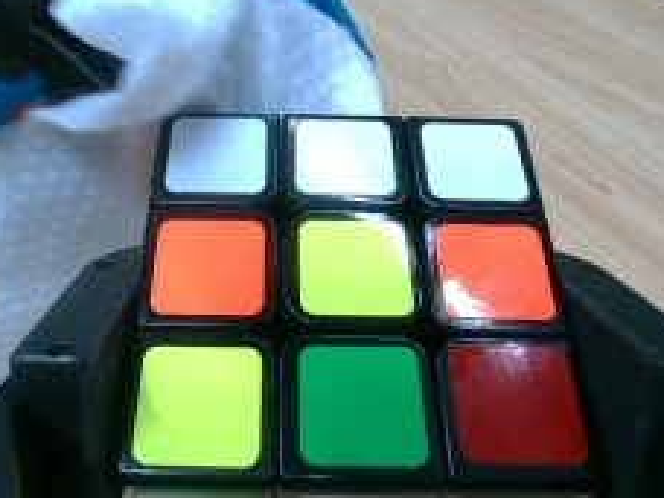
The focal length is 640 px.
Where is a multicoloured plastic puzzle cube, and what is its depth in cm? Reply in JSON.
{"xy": [356, 420], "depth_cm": 6.6}
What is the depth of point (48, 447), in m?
0.061
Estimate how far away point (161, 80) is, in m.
0.112
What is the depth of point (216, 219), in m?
0.079
